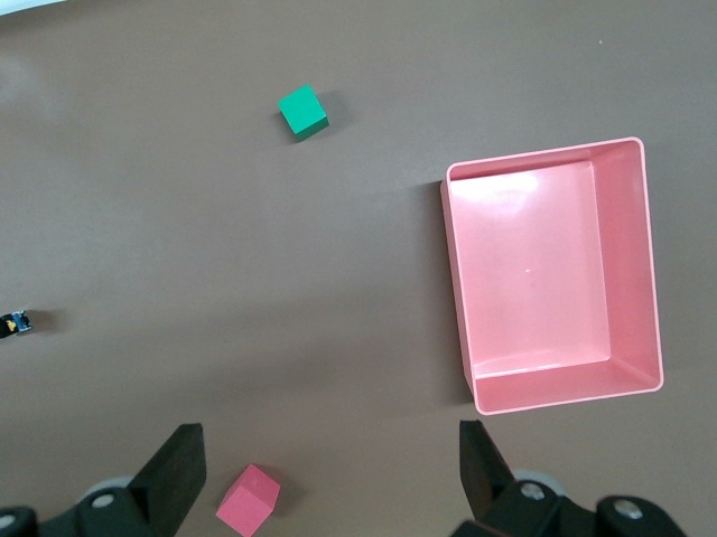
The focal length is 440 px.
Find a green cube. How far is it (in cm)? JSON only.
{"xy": [303, 111], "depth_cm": 56.7}
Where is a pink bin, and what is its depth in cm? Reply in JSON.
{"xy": [549, 226], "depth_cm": 62.5}
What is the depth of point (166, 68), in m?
0.608
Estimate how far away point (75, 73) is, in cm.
61.0
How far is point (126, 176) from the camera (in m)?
0.624
